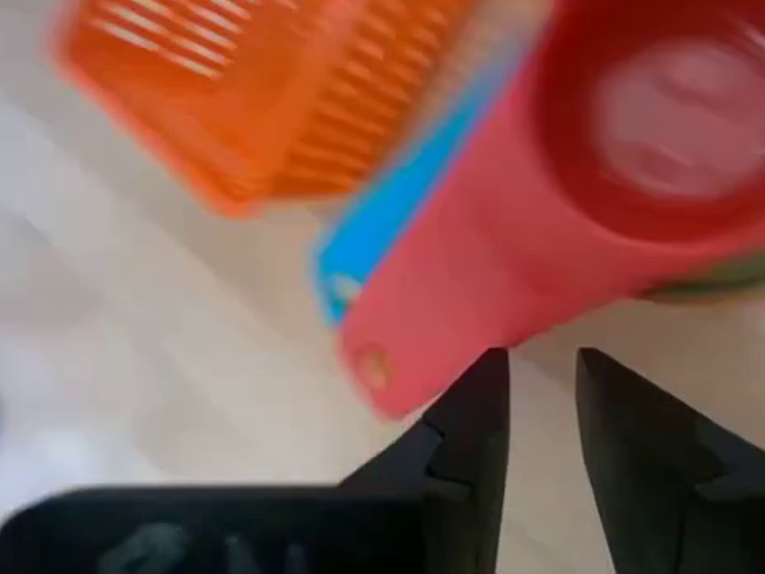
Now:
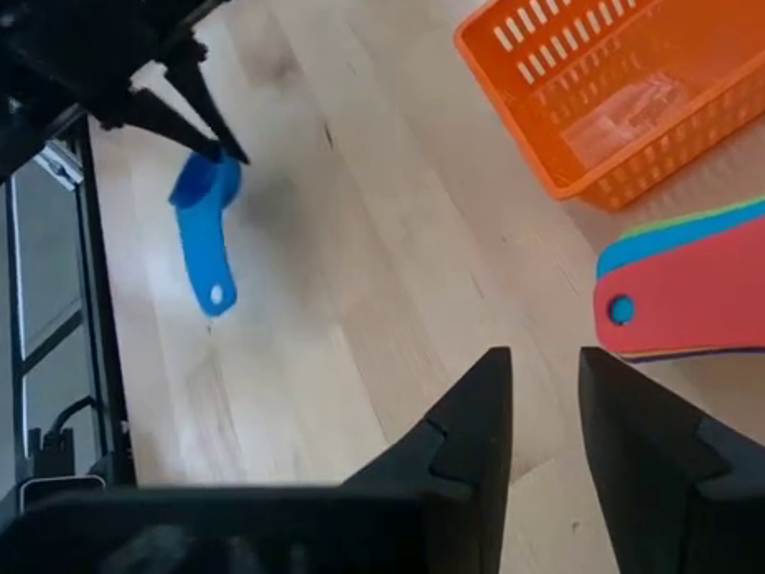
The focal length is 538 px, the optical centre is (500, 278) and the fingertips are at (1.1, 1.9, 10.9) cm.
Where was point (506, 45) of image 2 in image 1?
[143, 43]
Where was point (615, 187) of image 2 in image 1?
[322, 165]
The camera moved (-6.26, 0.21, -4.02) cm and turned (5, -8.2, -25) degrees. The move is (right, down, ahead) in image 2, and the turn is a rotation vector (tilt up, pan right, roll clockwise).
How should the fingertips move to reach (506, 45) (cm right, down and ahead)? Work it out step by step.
In image 1: (143, 43)
Lens distortion: small
With the camera's turn undone = (143, 43) rotated by (-5, 8.2, 25) degrees = (360, 10)
Disparity in x = 360 - 506 = -146 px
Pixels from centre = 360 - 500 = -140 px
Depth = (focal length * move right - pixels from centre * move ahead) / disparity = (538 * (-6.26) - (-140) * (-4.02)) / (-146) = (-3367.88 - 562.8) / (-146) = -3930.68 / (-146) = 26.9 cm
Right of the camera = (x - centre x) * depth / focal length = (506 - 500) * 26.9 / 538 = 0.3 cm
Down from the camera = (y - centre y) * depth / focal length = (45 - 278) * 26.9 / 538 = -11.7 cm
Offset = (right, down, depth) - fingertips = (0.3, -11.7, 26.9) - (1.1, 1.9, 10.9) = (-0.8, -13.6, 16.0) cm
Between the fingers? no
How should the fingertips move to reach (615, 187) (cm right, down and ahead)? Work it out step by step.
In image 1: (322, 165)
Lens distortion: small
With the camera's turn undone = (322, 165) rotated by (-5, 8.2, 25) degrees = (455, 169)
Disparity in x = 455 - 615 = -160 px
Pixels from centre = 455 - 500 = -45 px
Depth = (focal length * move right - pixels from centre * move ahead) / disparity = (538 * (-6.26) - (-45) * (-4.02)) / (-160) = (-3367.88 - 180.9) / (-160) = -3548.78 / (-160) = 22.2 cm
Right of the camera = (x - centre x) * depth / focal length = (615 - 500) * 22.2 / 538 = 4.7 cm
Down from the camera = (y - centre y) * depth / focal length = (187 - 278) * 22.2 / 538 = -3.8 cm
Offset = (right, down, depth) - fingertips = (4.7, -3.8, 22.2) - (1.1, 1.9, 10.9) = (3.6, -5.7, 11.3) cm
Between the fingers? no
